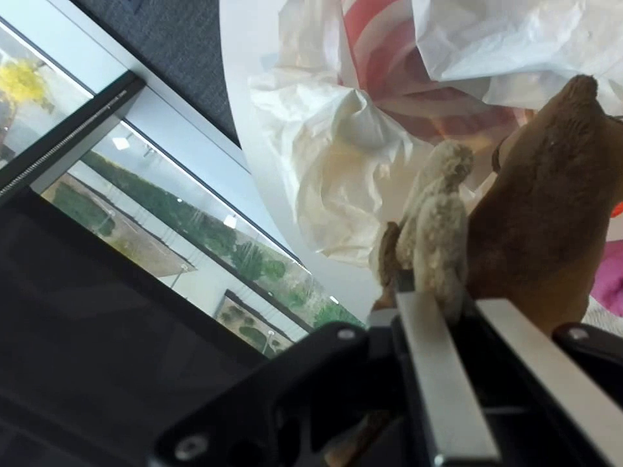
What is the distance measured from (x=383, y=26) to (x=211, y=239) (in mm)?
1449

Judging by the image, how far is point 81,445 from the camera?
95.3 cm

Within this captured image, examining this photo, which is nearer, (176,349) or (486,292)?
(486,292)

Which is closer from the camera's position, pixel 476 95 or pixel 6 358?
pixel 476 95

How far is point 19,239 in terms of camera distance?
3.314ft

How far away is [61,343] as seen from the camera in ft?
3.253

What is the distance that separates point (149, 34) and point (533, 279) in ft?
4.624

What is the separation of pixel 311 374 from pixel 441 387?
0.027m

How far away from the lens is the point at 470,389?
3.49 inches

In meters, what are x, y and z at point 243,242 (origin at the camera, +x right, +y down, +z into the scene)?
(-0.247, 0.032, 1.773)

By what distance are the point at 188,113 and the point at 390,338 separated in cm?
145.7

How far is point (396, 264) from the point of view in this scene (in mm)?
159

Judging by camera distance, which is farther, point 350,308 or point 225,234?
point 225,234

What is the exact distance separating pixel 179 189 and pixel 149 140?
19.3 centimetres

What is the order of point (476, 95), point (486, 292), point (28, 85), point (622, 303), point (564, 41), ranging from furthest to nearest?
point (28, 85) → point (622, 303) → point (476, 95) → point (564, 41) → point (486, 292)

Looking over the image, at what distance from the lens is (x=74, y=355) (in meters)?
0.996

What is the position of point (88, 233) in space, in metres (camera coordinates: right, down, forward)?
(-0.495, 0.001, 1.099)

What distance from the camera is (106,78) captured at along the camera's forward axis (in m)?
1.445

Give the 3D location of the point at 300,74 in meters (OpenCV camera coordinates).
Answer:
(-0.011, -0.156, 0.470)

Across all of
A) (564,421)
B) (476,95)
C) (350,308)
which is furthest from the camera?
(350,308)

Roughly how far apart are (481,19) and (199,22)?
1.076m

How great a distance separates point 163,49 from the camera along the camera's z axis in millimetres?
1359

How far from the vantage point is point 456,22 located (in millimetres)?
364
